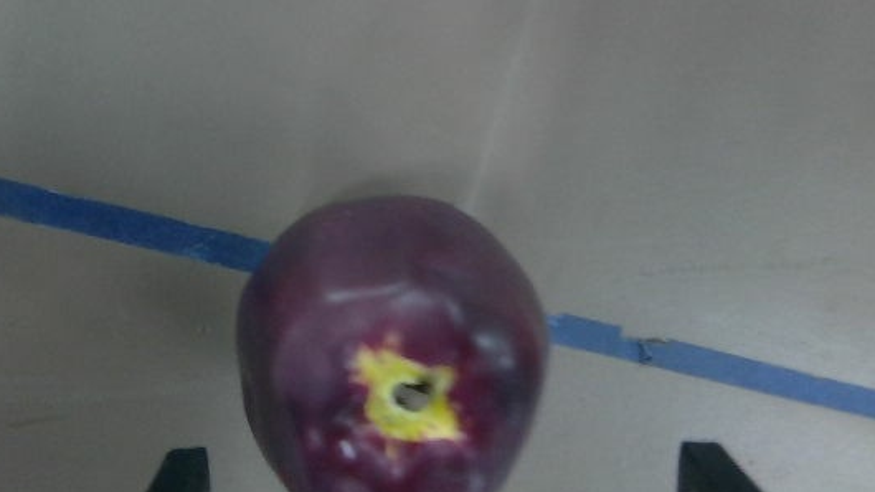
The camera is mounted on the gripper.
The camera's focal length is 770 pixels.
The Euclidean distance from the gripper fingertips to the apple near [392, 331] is 2.9 cm.
